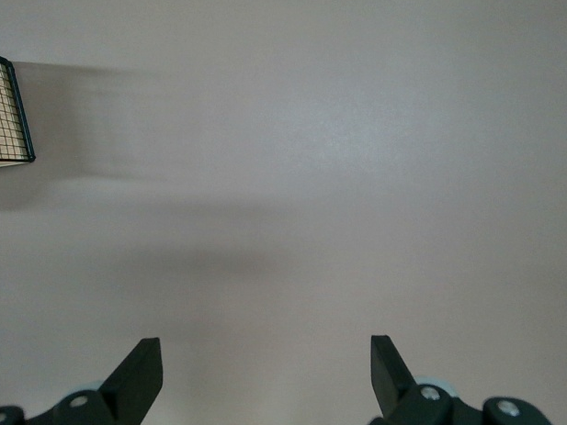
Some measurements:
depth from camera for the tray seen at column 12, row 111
21.5 inches
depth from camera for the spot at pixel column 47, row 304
24.0 inches
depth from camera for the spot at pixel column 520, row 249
22.7 inches
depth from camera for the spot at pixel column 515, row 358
23.7 inches
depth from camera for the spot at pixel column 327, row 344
23.9 inches
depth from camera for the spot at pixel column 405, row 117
21.8 inches
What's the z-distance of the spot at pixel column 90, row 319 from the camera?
24.0 inches
